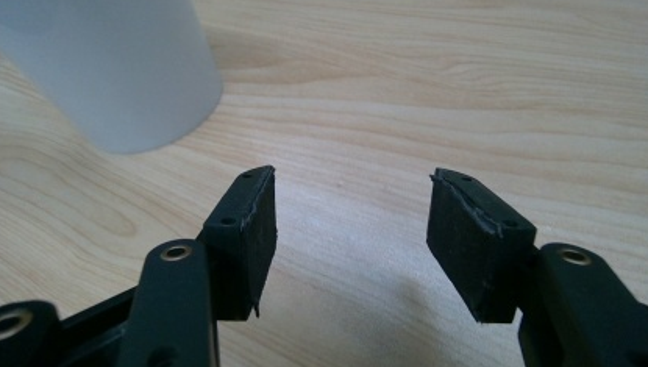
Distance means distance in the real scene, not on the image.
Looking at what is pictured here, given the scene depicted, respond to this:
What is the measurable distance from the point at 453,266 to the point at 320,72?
145mm

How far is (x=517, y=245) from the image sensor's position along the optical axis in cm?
7.0

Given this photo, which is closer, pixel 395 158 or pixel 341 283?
pixel 341 283

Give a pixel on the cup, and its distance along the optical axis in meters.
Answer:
[113, 66], 0.137 meters

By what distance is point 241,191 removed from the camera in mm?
90

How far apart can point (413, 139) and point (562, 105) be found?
78 millimetres

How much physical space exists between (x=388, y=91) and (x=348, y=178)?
62mm

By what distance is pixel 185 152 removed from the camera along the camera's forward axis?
17.1 cm

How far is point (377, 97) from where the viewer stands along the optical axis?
7.14 inches

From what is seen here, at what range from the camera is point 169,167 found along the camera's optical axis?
0.166 meters

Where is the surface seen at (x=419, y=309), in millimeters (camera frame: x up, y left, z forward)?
(-43, -33, 116)

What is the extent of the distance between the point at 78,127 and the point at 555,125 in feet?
0.756

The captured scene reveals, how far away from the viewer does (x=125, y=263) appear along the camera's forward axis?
0.450 feet

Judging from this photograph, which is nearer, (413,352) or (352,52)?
(413,352)

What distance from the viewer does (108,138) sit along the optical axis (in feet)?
0.542

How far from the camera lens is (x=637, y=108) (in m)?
0.160

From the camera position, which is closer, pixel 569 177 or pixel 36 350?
pixel 36 350

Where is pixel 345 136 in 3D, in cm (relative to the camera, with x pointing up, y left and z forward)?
(2.3, -1.1, 16.7)
